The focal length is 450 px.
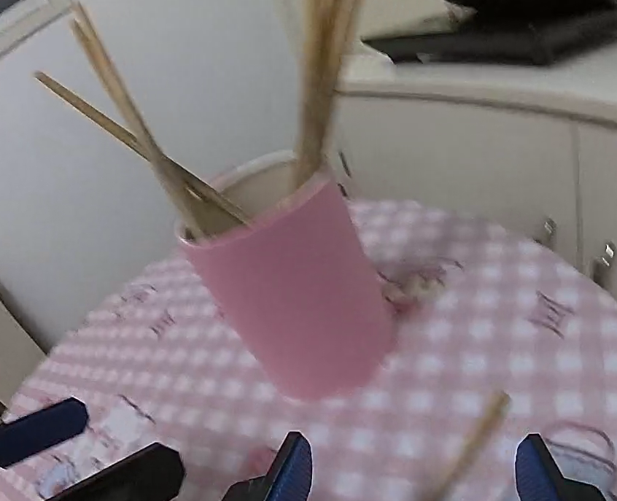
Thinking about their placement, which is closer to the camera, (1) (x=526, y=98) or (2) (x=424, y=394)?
(2) (x=424, y=394)

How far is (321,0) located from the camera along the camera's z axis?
16.2cm

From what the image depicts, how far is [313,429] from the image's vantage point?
217 mm

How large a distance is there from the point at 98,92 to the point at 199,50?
0.38 m

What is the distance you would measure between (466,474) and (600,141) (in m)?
0.27

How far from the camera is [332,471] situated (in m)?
0.19

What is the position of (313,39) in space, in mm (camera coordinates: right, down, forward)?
(-2, -86, 169)

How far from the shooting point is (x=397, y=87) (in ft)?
1.57

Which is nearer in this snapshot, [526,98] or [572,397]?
[572,397]

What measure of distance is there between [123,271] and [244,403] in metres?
1.51

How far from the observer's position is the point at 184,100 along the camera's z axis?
5.038 feet

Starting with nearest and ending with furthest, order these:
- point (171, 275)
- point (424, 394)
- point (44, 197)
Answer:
1. point (424, 394)
2. point (171, 275)
3. point (44, 197)

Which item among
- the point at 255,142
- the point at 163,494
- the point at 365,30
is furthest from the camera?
the point at 255,142

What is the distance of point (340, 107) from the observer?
1.976 ft

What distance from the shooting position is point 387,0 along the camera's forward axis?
1080mm

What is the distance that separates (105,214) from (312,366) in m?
1.51

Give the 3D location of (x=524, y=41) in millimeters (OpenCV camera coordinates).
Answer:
(186, -206, 358)

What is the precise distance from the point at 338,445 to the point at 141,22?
62.93 inches

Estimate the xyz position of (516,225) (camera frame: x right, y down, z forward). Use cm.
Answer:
(20.9, -3.0, 42.6)

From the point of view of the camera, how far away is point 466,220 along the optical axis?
31.4 cm

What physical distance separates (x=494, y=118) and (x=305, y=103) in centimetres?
26.5

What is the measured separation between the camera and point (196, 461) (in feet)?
0.76
